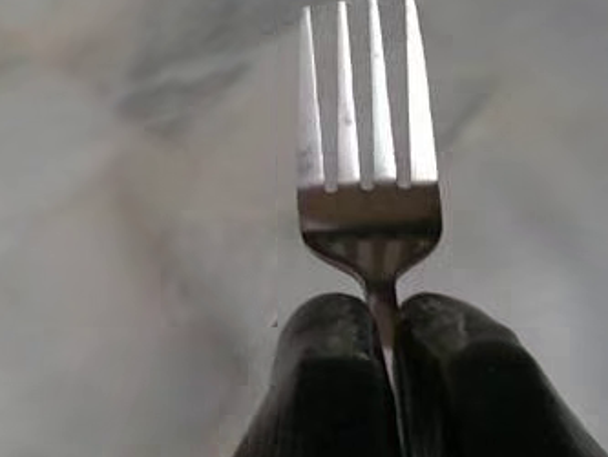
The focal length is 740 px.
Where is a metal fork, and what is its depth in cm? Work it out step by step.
Location: (373, 223)
Opposite edges: (297, 185), (437, 170)
Size in pixels = sqrt((437 - 297)^2 + (185 - 170)^2) = 141 px
Physical size ≈ 2.2 cm
Distance = focal length * physical size / size in pixels = 740 * 2.2 / 141 = 11.5 cm
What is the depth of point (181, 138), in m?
0.754
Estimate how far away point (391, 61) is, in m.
0.116
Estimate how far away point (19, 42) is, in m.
0.810
